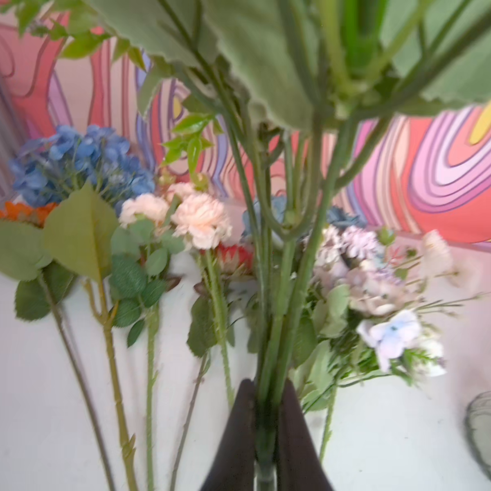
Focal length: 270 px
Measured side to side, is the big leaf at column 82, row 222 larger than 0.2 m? No.
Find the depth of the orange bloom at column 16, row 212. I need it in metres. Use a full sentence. The orange bloom at column 16, row 212 lies at roughly 0.333 m from the camera.
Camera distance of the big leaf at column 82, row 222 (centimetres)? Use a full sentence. The range from the camera to the big leaf at column 82, row 222 is 34.2 cm.
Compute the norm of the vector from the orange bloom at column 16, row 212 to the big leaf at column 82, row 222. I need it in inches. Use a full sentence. The big leaf at column 82, row 222 lies at a distance from the orange bloom at column 16, row 212 of about 3.0 in.
